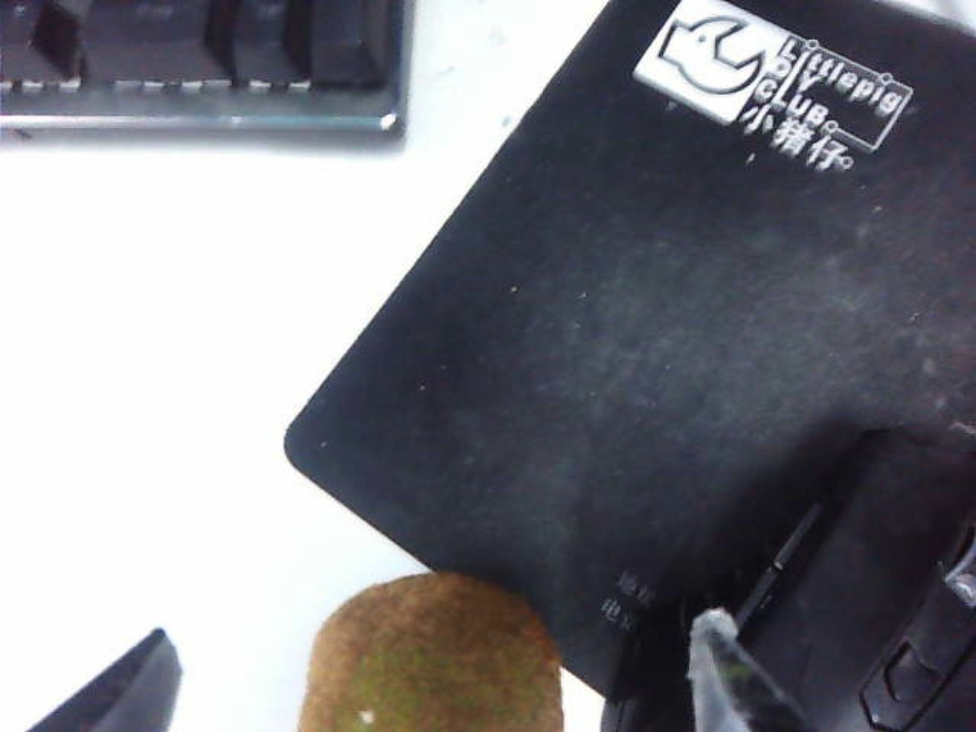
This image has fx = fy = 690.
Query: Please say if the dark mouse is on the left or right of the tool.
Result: Right, that's it.
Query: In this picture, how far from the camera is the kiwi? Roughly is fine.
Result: The camera is 0.14 meters from the kiwi.
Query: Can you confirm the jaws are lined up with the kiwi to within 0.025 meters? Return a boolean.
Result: false
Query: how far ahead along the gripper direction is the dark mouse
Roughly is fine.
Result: 0.04 meters more.
